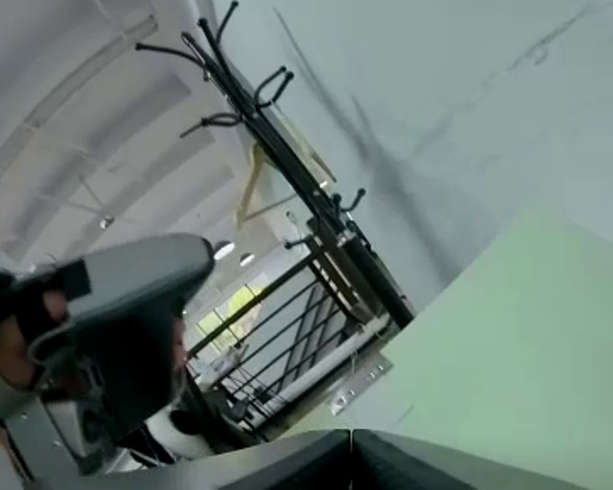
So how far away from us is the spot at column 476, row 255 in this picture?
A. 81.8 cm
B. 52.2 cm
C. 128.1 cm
B.
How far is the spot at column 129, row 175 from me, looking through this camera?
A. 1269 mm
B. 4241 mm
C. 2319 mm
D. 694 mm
B.
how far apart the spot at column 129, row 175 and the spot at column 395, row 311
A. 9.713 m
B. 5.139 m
B.
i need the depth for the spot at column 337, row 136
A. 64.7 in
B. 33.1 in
B.
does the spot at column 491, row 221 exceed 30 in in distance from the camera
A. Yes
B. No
B.
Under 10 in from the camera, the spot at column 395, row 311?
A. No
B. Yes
A.
